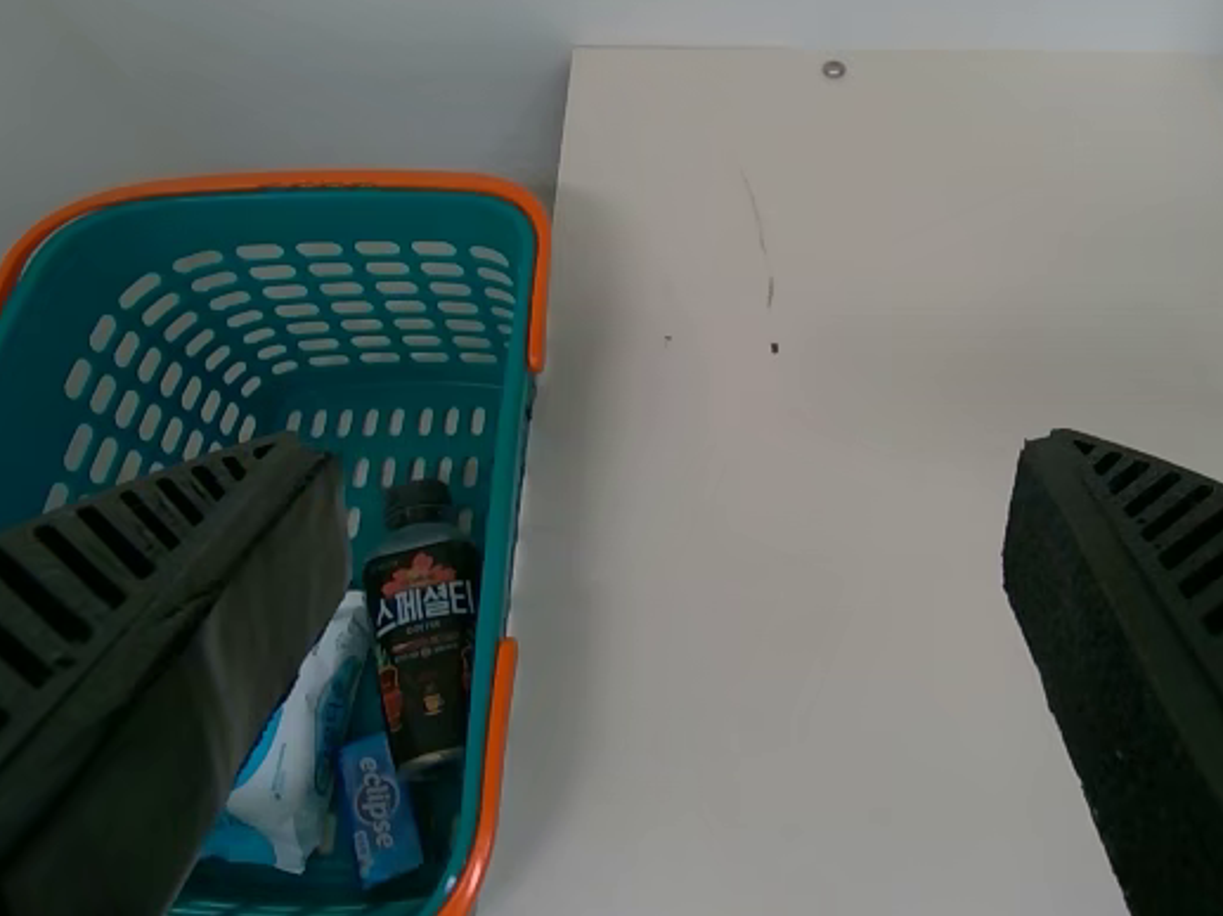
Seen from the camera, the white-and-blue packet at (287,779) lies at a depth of 484 millimeters.
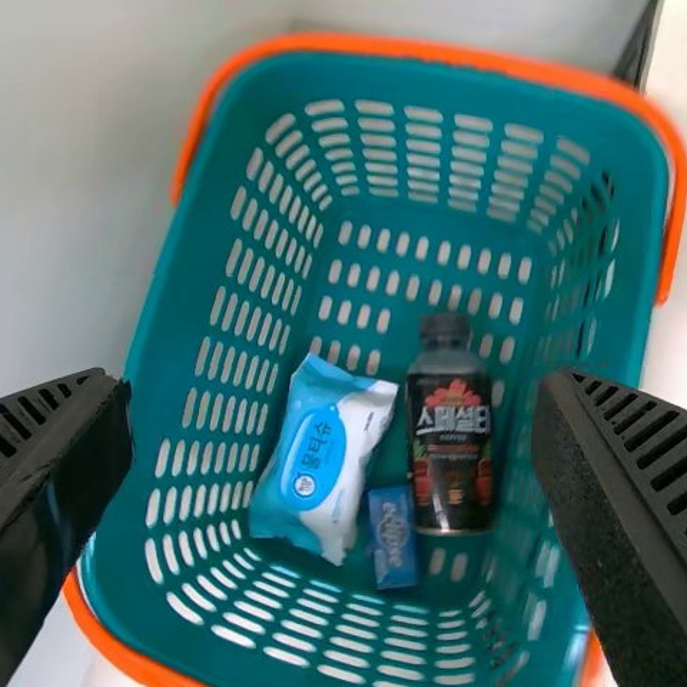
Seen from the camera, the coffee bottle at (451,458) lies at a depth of 402 millimeters.
